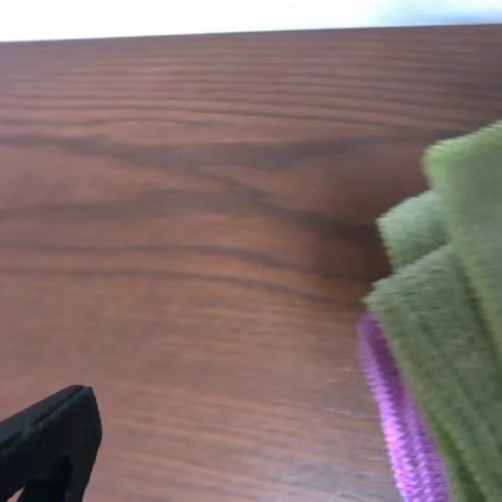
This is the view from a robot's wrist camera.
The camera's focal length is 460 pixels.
For the next grasp on the purple cloth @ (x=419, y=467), shift left or shift right?
right
Am I supposed to move up or down in my camera frame to point at the purple cloth?
down
How far must you still advance to be level with the purple cloth? No need to be exact.
roughly 3 cm
